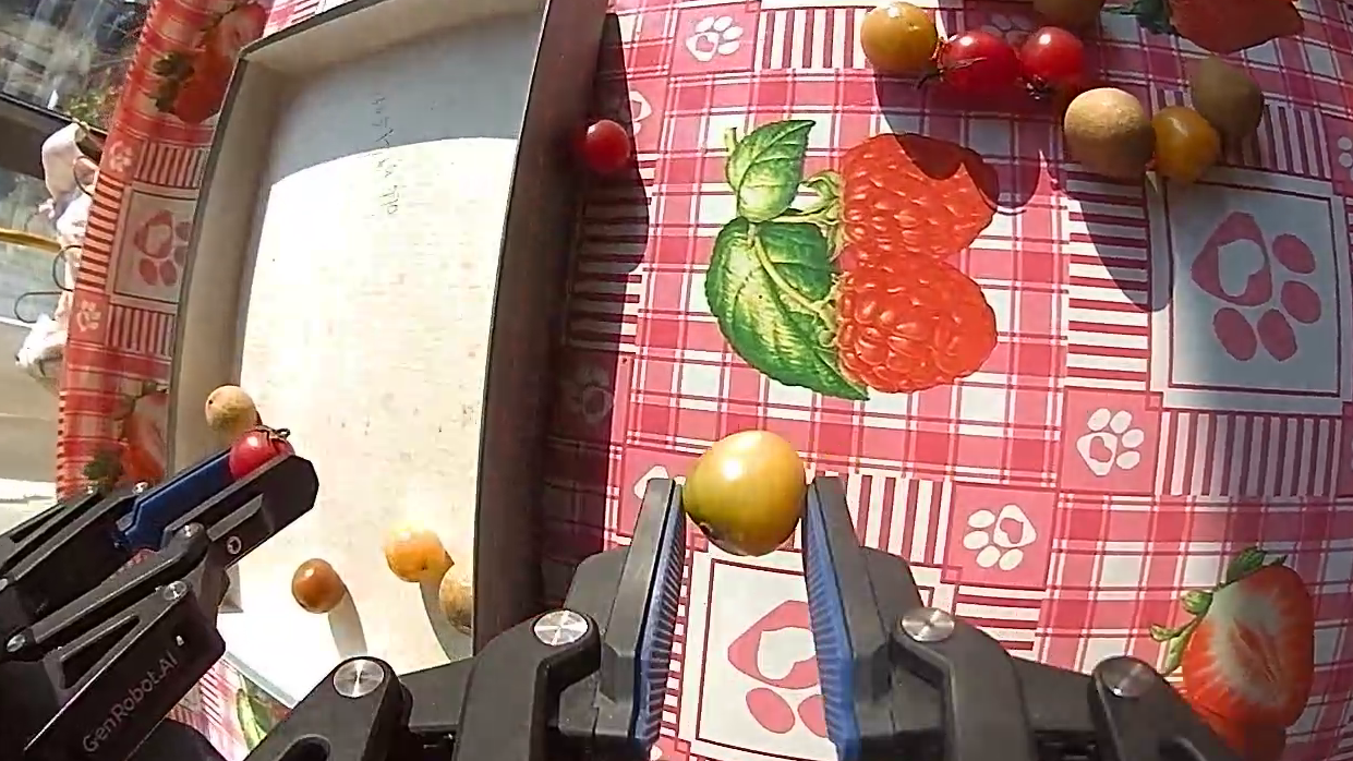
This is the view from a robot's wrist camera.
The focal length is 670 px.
In this wrist-camera shot, is the yellow-green tomato located at 746,493 to the right or the left of the tray located at 528,264?
A: right
B: left
A: right
Relative to the camera, is the yellow-green tomato located at 746,493 closer or farther than the tray located at 528,264?
A: closer
B: farther
A: closer
If the robot picked up the tray located at 528,264 and carried it over to the yellow-green tomato located at 746,493, would it move up or down in the image?
A: down
B: up
A: down
Is the yellow-green tomato located at 746,493 narrower than 4 centimeters or not?
A: Yes
B: No
A: Yes
